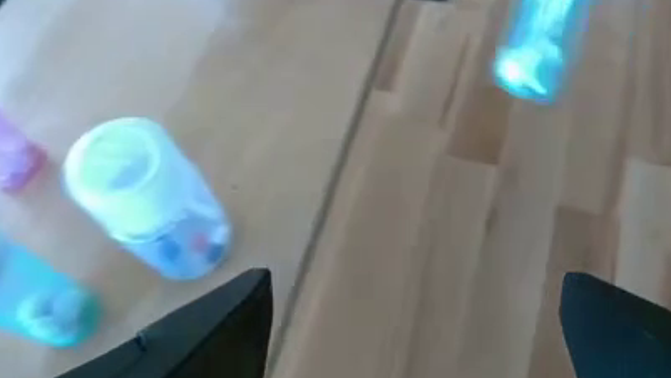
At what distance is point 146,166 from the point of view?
0.534 ft

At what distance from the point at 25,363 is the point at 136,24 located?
16.1cm

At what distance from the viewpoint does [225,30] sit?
0.871ft

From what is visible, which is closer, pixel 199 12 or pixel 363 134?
pixel 199 12

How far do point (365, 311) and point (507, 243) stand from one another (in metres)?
0.10

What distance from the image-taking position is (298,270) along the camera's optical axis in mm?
205

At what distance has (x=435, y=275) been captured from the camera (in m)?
0.35

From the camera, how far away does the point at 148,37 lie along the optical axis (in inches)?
10.58

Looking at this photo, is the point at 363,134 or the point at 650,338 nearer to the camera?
the point at 650,338

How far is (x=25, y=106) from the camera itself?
0.26 metres

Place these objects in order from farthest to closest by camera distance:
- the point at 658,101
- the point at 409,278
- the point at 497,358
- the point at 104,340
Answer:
the point at 658,101
the point at 409,278
the point at 497,358
the point at 104,340

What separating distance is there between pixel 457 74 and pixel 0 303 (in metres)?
0.34

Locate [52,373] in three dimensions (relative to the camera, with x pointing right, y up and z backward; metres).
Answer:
(-0.100, -0.066, -0.198)

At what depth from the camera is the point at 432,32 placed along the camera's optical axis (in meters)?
0.44

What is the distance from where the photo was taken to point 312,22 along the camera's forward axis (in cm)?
26.2

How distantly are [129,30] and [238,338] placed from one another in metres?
0.23

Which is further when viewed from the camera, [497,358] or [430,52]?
[430,52]

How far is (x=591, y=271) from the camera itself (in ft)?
1.11

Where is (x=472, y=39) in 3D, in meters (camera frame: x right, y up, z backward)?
(0.112, 0.121, -0.435)

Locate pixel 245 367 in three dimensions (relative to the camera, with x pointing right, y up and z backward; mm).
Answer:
(-15, -29, -89)

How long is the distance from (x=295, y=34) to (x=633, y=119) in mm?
270

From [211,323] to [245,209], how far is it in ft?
0.46

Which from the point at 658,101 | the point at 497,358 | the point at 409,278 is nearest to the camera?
the point at 497,358
